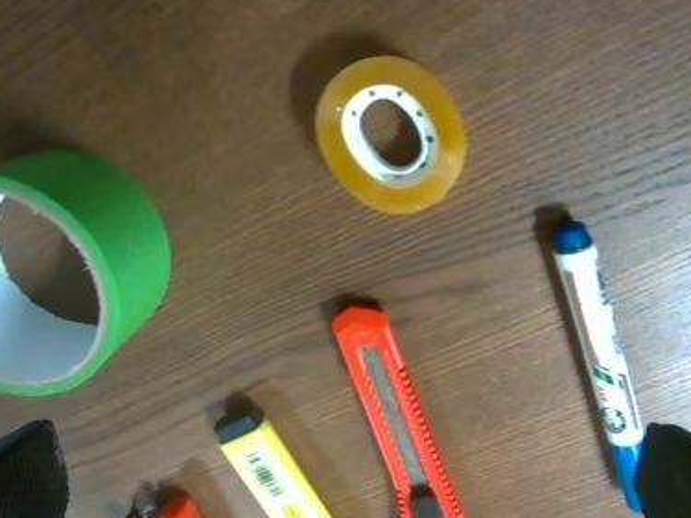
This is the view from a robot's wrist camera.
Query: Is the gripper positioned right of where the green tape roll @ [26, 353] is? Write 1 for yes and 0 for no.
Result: 1
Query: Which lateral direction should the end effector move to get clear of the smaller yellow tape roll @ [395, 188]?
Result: left
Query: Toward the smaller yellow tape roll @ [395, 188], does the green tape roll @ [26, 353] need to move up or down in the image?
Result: up
